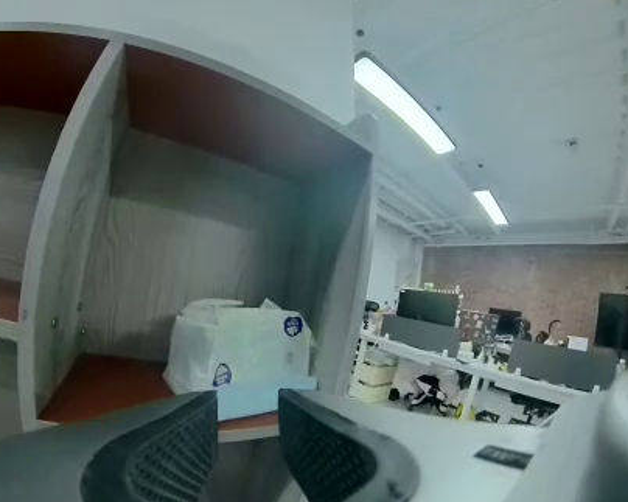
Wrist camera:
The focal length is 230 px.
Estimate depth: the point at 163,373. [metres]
0.182 metres
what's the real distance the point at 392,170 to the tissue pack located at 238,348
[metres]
3.405 metres
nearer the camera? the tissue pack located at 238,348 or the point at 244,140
The tissue pack located at 238,348
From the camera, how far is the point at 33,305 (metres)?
0.070 metres
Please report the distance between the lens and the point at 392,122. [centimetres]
228.2 centimetres
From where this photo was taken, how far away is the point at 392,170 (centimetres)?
317.0 centimetres
